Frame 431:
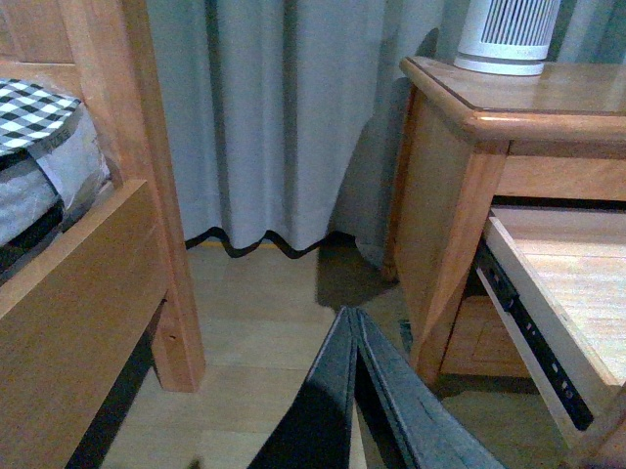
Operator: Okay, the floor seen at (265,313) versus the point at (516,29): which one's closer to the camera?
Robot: When the floor seen at (265,313) and the point at (516,29) are compared by distance to the camera, the closer is the point at (516,29).
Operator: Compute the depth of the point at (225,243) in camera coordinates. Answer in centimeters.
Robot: The range from the camera to the point at (225,243) is 108.0 cm.
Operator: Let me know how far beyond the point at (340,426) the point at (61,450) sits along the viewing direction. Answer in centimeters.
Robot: How much farther the point at (61,450) is than the point at (340,426) from the camera: 25.3 cm.
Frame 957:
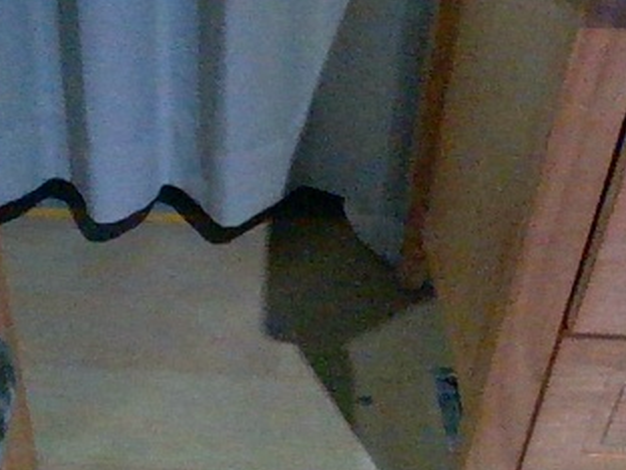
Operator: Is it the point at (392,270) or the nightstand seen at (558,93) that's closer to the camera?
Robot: Measured from the camera, the closer of the point at (392,270) and the nightstand seen at (558,93) is the nightstand seen at (558,93).
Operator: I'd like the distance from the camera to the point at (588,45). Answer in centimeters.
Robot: Along the camera's viewing axis, the point at (588,45) is 40.4 cm out.
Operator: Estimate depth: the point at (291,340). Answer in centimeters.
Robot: The point at (291,340) has a depth from the camera of 86.0 cm.
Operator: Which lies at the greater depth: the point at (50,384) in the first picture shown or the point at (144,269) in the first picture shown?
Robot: Ranking the point at (50,384) in the first picture shown and the point at (144,269) in the first picture shown by depth, the farther comes out as the point at (144,269) in the first picture shown.
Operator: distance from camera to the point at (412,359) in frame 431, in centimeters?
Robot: The range from the camera to the point at (412,359) in frame 431 is 59.8 cm.
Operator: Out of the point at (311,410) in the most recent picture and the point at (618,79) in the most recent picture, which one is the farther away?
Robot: From the camera's viewpoint, the farther of the point at (311,410) in the most recent picture and the point at (618,79) in the most recent picture is the point at (311,410) in the most recent picture.
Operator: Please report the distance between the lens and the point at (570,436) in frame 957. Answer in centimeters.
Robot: The point at (570,436) in frame 957 is at a depth of 57.6 cm.
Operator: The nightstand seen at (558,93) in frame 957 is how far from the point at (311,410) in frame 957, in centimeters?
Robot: The point at (311,410) in frame 957 and the nightstand seen at (558,93) in frame 957 are 45.0 cm apart.
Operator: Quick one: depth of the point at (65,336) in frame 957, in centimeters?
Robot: The camera's distance to the point at (65,336) in frame 957 comes out to 83.6 cm.
